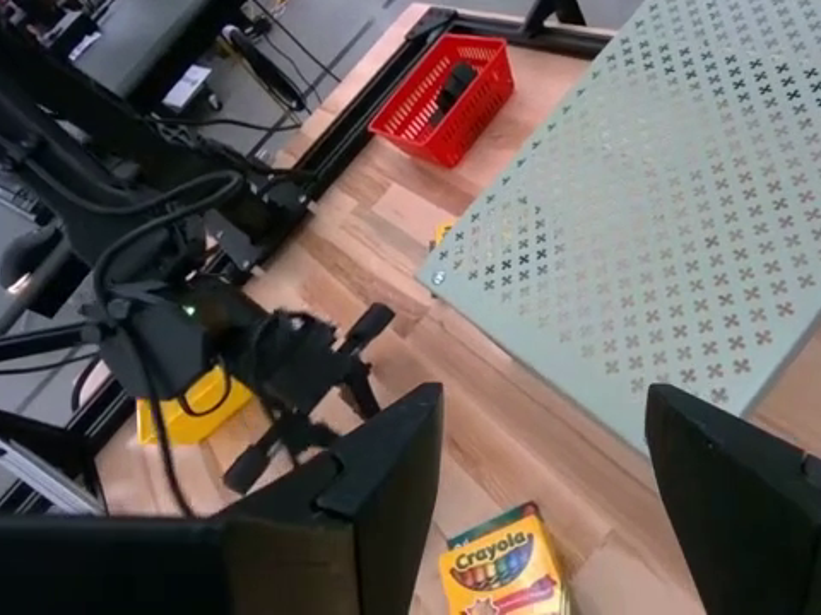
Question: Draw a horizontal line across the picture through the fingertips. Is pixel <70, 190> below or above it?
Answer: above

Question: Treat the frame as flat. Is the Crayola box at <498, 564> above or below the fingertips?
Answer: below

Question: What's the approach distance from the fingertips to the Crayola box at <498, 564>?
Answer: roughly 7.0 in

